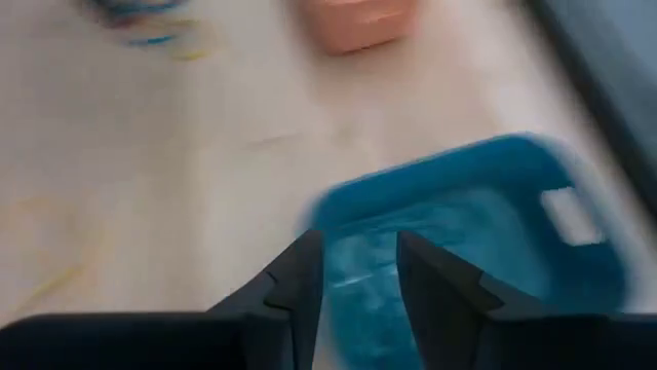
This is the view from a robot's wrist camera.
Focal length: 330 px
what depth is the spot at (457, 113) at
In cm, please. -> The depth is 26.1 centimetres.
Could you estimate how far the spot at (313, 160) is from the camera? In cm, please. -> Depth: 24.5 centimetres.
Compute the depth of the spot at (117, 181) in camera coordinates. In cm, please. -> Maybe 24.0 centimetres.
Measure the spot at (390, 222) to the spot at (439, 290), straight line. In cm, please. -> Close to 14.7 centimetres.
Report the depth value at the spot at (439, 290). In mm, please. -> Estimated at 74 millimetres.
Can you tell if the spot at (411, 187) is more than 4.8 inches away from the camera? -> yes
